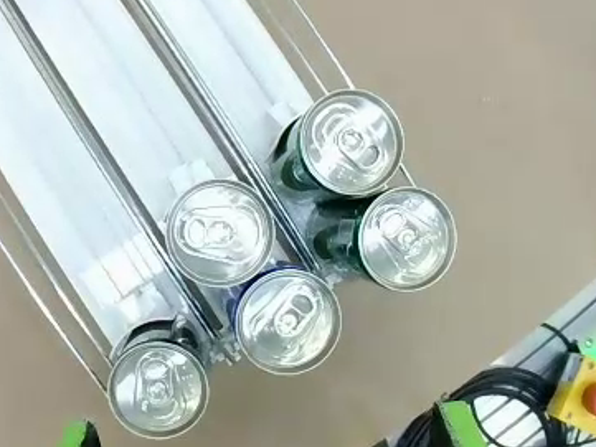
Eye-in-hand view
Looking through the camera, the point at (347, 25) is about 17.1 in away.
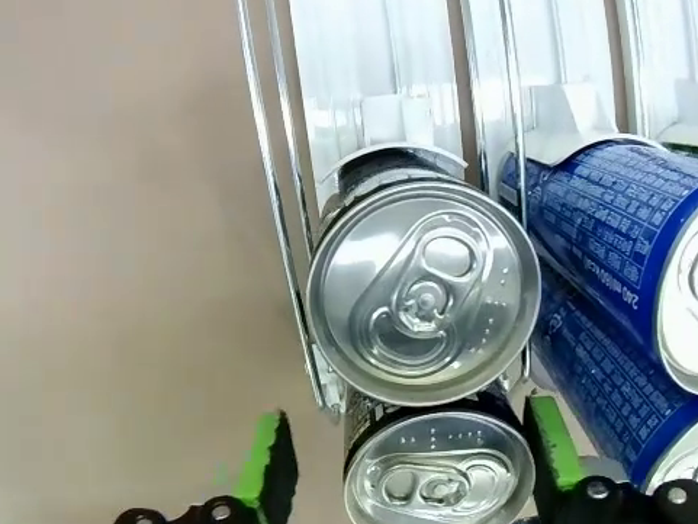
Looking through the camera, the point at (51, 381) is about 10.5 in away.
